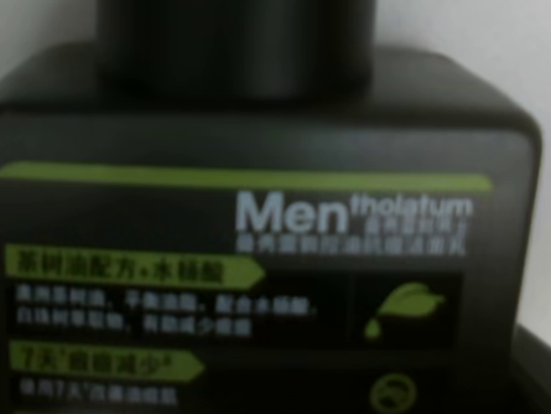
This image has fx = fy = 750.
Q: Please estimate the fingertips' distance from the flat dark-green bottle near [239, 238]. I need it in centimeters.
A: The flat dark-green bottle near [239, 238] is 5.6 cm away.
